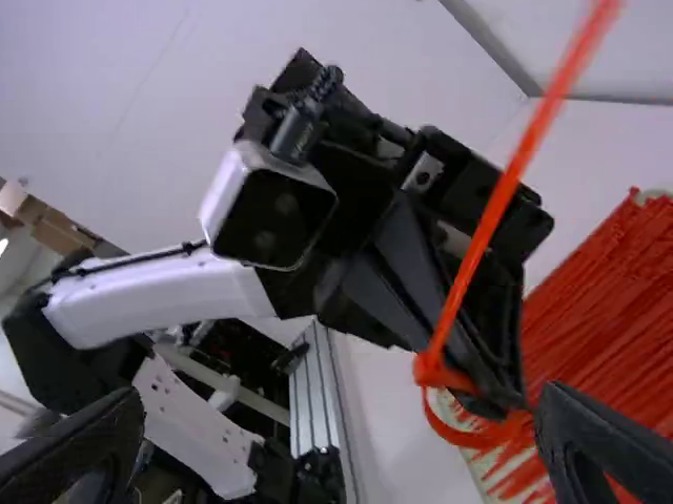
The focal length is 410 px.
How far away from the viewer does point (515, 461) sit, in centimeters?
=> approx. 43 centimeters
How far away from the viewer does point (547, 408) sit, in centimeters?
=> approx. 9 centimeters
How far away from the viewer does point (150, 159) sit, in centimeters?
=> approx. 80 centimeters
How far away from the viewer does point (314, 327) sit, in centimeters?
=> approx. 96 centimeters
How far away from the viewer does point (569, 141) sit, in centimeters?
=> approx. 66 centimeters
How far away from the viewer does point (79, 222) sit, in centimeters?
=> approx. 82 centimeters
